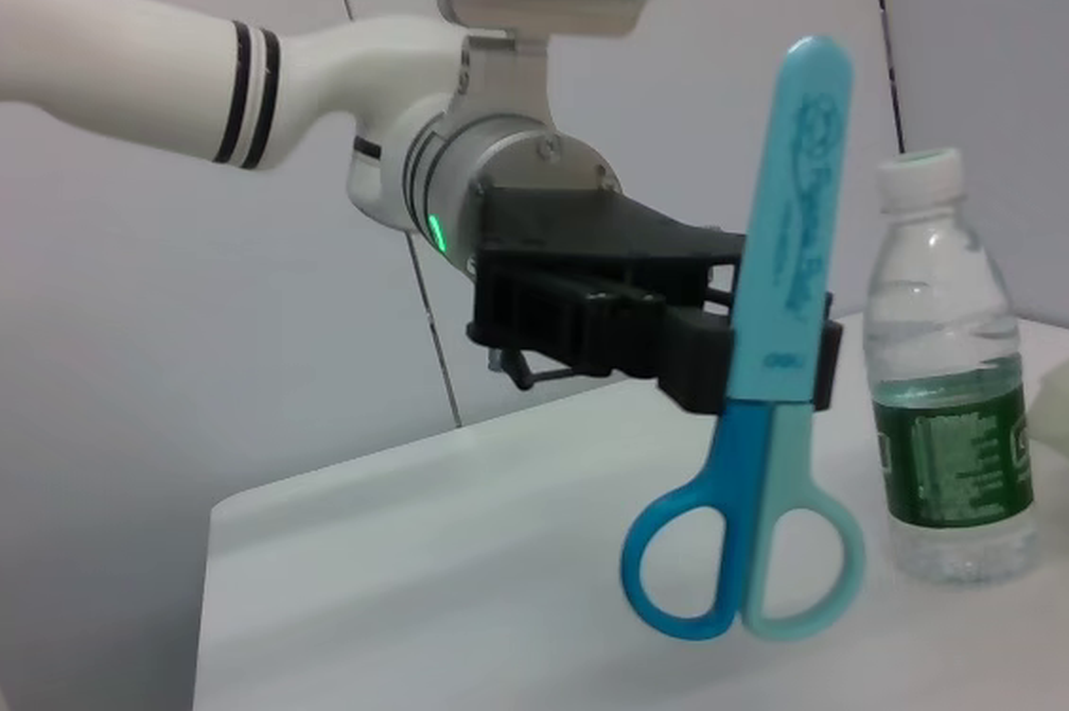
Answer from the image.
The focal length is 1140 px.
Longest visible extent of the bottle located at (945, 403) in metres? Answer in JSON. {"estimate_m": 0.179}
Estimate the camera's range to the scissors located at (767, 346). (Unit: metres) Answer in JSON. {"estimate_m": 0.309}
Work out how far the bottle located at (945, 403) is from the camera's viewpoint. (Unit: metres) Answer in JSON. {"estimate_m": 0.463}
